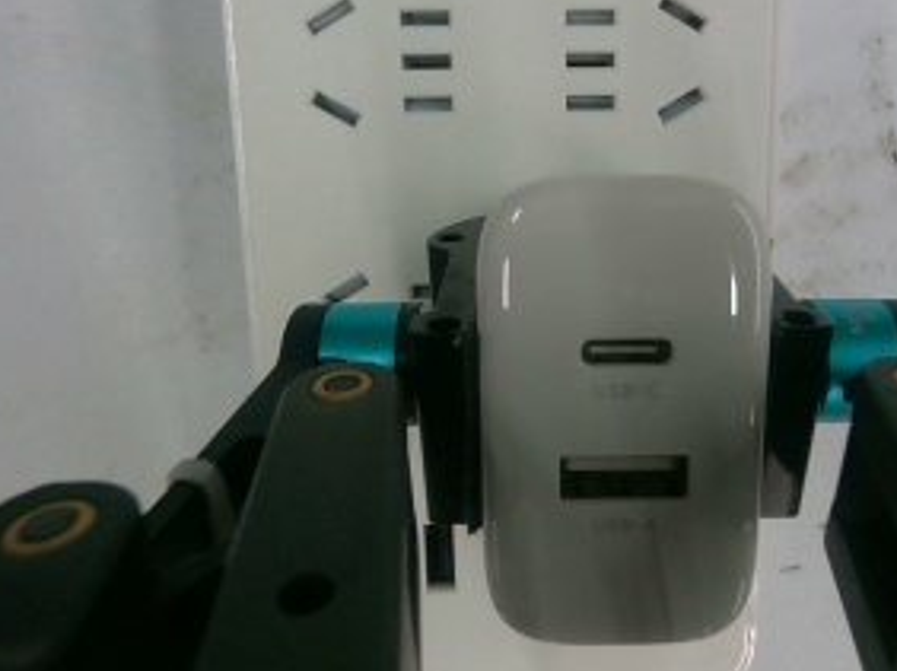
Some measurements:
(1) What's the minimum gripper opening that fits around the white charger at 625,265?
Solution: 3.3 cm
